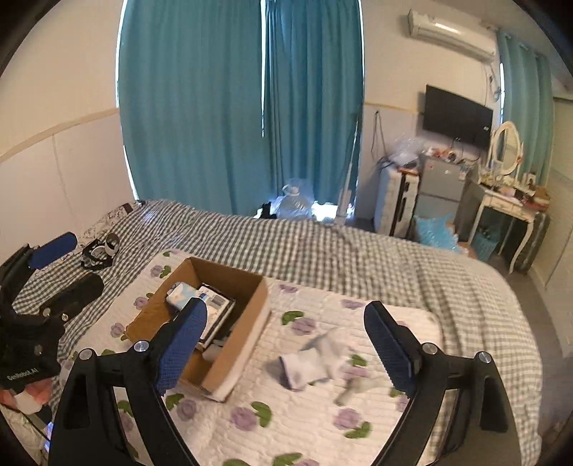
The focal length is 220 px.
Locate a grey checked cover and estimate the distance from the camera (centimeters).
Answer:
(322,251), 57.0 centimeters

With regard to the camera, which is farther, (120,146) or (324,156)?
(324,156)

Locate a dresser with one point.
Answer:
(508,200)

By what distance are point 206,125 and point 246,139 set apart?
50.5 centimetres

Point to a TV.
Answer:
(456, 113)

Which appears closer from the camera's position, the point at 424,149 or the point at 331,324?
the point at 331,324

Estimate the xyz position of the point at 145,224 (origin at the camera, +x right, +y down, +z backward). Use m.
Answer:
(-0.560, -0.064, -0.751)

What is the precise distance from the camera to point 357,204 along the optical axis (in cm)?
212.7

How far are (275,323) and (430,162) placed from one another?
163.0 centimetres

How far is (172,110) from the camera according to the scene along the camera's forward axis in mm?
952

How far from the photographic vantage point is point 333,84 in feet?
5.397

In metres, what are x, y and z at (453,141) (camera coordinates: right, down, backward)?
(1.500, -0.887, -1.412)

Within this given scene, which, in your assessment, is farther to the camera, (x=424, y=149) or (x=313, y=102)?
(x=313, y=102)

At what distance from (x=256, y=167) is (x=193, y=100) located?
0.969 metres

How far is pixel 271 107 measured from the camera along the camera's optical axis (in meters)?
1.877

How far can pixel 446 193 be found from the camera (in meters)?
1.390

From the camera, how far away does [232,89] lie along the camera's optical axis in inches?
53.17

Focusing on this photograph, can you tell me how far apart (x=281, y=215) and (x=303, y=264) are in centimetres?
118.4

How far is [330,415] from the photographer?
0.878 ft

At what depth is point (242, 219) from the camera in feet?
2.367
